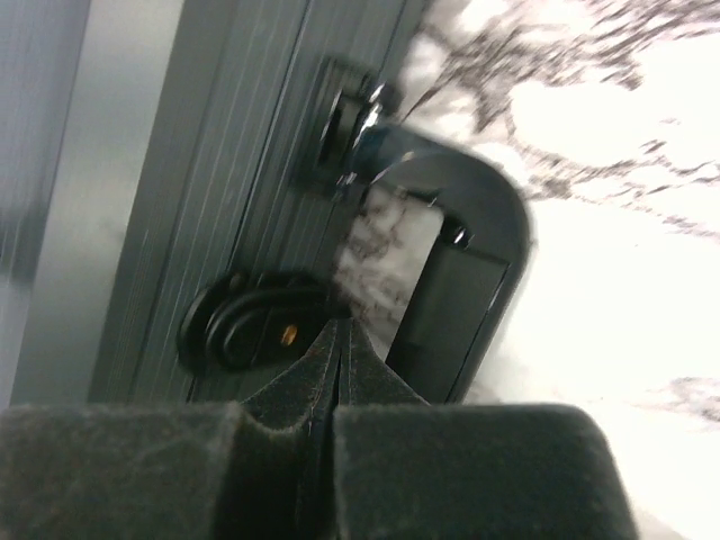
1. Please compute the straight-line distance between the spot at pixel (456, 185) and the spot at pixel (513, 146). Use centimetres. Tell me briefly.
Around 3.3 centimeters, point to point.
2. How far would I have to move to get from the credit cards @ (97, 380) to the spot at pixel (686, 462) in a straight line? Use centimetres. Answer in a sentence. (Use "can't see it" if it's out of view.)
can't see it
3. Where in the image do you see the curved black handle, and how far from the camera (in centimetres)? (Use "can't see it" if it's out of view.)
(500, 225), 12.0 centimeters
